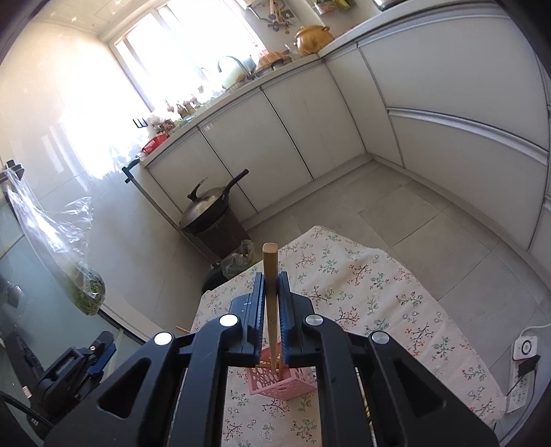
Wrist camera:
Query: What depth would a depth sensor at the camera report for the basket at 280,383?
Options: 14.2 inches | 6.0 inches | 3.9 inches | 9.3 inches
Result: 9.3 inches
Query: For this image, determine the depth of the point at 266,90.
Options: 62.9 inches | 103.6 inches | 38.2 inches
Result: 38.2 inches
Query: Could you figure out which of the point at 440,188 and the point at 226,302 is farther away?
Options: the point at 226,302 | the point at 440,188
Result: the point at 440,188
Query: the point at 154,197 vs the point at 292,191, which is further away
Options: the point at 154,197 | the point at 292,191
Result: the point at 292,191
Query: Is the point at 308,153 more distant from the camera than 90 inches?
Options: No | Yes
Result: No
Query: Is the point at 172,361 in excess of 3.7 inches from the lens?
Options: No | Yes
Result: No
